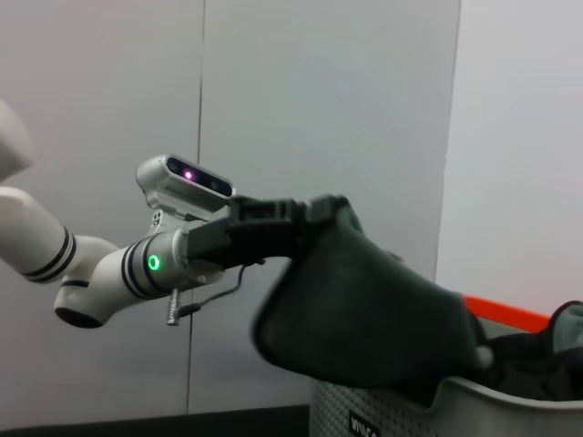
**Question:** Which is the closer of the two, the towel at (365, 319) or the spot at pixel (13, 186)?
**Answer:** towel at (365, 319)

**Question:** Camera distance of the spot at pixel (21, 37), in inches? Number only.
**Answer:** 27.2

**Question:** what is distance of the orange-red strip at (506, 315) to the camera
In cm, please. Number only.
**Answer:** 72.4

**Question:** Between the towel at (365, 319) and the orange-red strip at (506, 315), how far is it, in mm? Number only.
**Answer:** 384

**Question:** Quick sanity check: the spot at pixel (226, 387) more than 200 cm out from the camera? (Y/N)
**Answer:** N

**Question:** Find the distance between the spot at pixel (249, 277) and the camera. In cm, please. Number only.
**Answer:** 81.1

